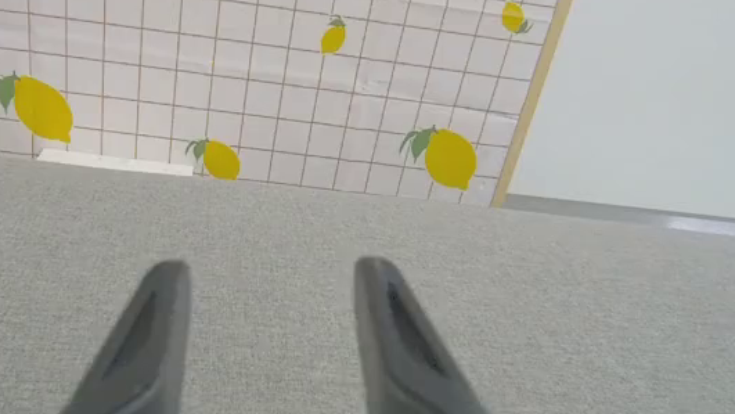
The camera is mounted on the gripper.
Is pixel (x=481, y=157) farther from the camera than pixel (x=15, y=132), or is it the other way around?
Pixel (x=481, y=157) is the more distant one.
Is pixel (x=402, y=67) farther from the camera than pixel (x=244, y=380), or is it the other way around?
Pixel (x=402, y=67) is the more distant one.
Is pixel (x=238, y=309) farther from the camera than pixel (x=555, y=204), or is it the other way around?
Pixel (x=555, y=204) is the more distant one.
